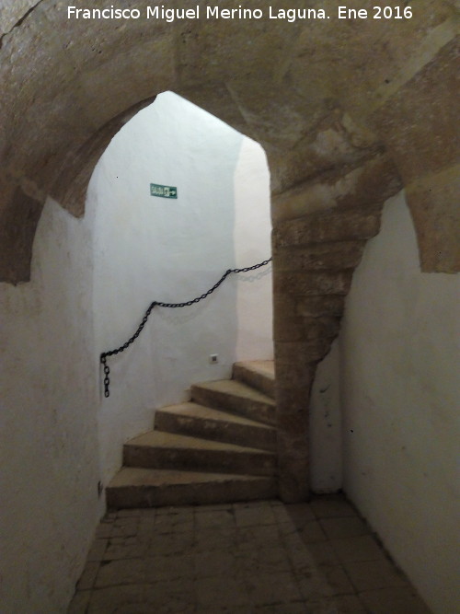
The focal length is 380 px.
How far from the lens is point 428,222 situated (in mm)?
1291

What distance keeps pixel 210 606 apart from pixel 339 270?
167 centimetres

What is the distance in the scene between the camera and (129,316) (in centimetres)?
272

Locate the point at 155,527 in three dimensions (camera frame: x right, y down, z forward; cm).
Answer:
(-42, 123, 215)

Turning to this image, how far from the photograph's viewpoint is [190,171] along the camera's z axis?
337 cm

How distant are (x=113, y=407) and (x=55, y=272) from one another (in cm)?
118

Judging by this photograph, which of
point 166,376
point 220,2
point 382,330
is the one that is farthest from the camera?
point 166,376

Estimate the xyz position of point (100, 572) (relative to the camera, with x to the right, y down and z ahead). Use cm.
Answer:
(-61, 125, 181)

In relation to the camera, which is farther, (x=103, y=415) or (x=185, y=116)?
(x=185, y=116)

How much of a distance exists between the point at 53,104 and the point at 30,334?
734 mm

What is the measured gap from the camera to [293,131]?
1.68 meters

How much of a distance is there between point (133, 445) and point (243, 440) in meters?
0.74

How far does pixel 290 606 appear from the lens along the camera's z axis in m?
1.61

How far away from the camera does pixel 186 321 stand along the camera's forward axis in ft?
10.9

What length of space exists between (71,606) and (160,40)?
6.90ft

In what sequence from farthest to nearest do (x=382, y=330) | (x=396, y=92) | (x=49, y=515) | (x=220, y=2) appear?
(x=382, y=330)
(x=49, y=515)
(x=396, y=92)
(x=220, y=2)

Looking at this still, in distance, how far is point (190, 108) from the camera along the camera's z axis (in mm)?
3412

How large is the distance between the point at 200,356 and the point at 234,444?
950mm

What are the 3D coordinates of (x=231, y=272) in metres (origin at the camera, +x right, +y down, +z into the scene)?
(0.01, -0.32, 3.56)

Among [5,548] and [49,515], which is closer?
[5,548]

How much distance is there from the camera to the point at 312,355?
2.32 m

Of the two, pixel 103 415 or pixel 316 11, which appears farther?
pixel 103 415

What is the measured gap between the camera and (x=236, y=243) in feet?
11.7
